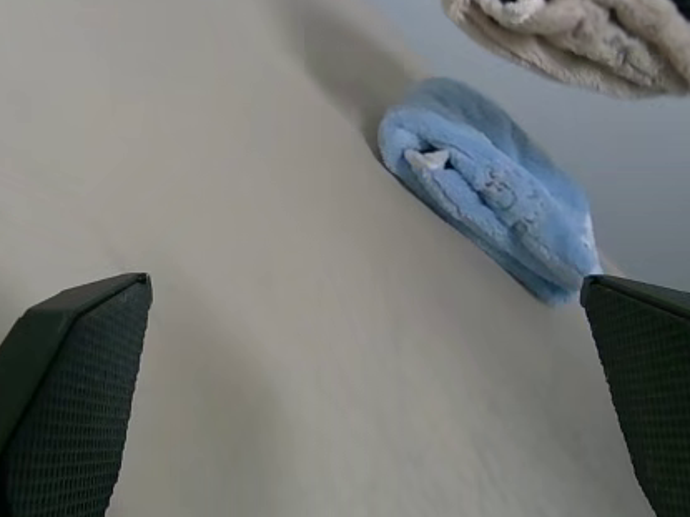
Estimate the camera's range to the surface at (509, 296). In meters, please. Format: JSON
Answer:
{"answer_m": 0.358}
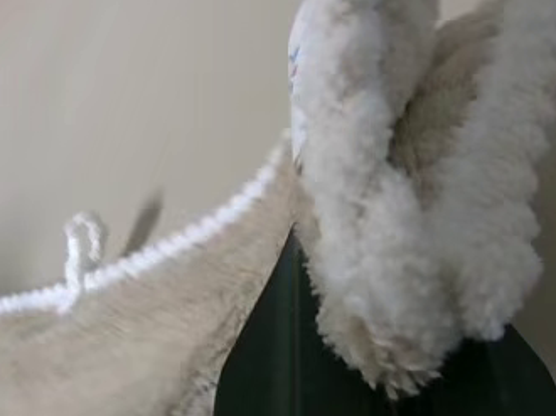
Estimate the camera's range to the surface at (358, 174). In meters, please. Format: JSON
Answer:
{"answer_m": 0.063}
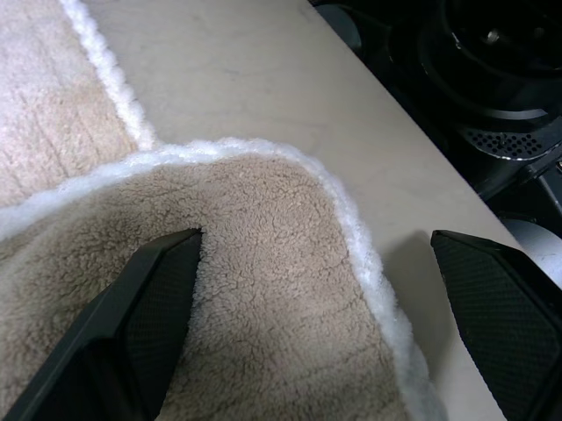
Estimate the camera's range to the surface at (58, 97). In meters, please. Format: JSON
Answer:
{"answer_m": 0.113}
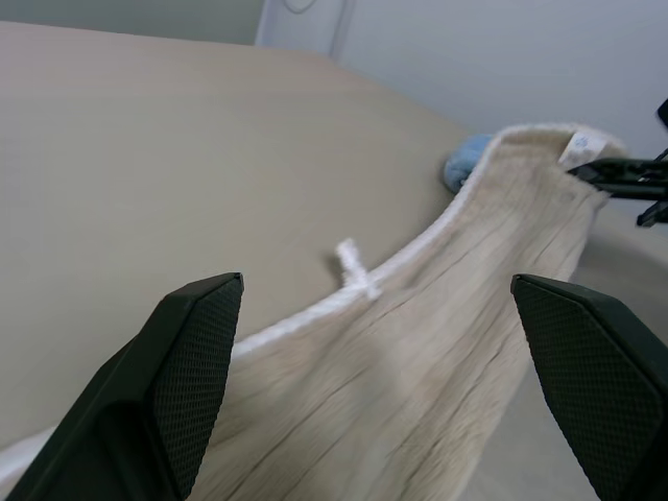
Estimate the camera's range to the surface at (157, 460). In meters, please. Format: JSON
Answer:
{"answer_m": 0.062}
